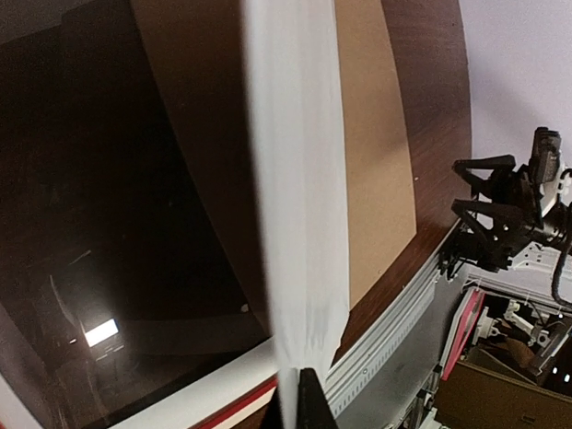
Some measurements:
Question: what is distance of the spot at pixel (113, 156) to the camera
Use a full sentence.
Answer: The spot at pixel (113, 156) lies at roughly 16.6 centimeters from the camera.

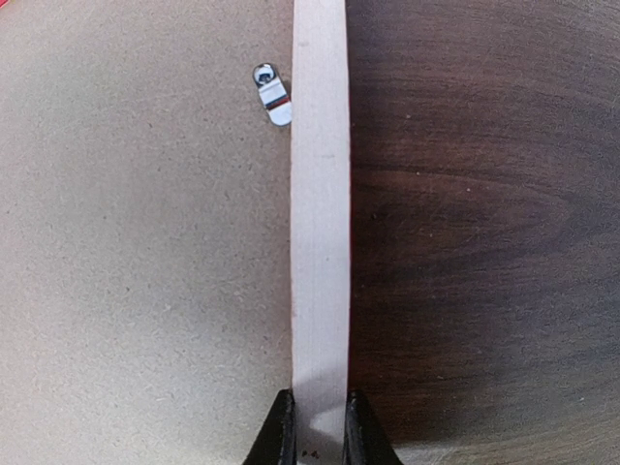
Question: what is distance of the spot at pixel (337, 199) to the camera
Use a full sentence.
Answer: The spot at pixel (337, 199) lies at roughly 7.9 centimeters from the camera.

